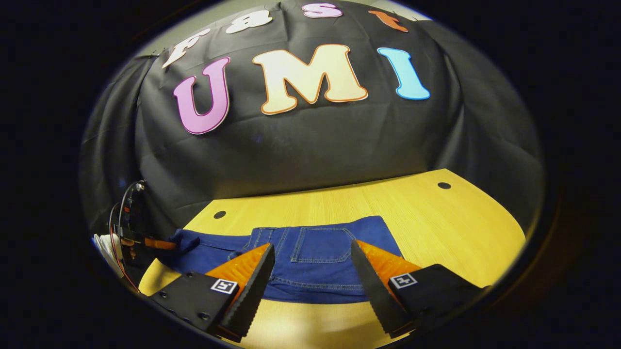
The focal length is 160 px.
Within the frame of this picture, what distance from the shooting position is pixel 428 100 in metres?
0.413

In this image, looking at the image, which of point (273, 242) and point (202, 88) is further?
point (202, 88)

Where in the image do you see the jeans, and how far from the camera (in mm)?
(310, 252), 278 mm

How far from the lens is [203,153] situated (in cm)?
49.7

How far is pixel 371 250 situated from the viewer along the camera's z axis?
11.5 centimetres

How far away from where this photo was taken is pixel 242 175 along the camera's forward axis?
21.78 inches

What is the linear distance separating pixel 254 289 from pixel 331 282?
7.32 inches

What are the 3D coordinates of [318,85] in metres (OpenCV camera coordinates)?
(0.025, -0.341, 0.413)

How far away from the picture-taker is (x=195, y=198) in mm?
590

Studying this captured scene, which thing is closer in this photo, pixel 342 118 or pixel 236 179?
pixel 342 118

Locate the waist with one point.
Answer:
[261, 236]

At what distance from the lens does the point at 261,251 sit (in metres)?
0.122

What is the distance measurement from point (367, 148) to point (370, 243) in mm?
363

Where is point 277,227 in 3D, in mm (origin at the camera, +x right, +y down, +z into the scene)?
(-95, 160, 417)

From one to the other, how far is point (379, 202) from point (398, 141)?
0.269 metres

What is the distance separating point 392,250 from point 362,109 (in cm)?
46.8

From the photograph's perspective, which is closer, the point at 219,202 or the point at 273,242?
the point at 273,242

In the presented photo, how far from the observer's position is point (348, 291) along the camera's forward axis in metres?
0.175

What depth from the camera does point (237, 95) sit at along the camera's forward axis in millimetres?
411
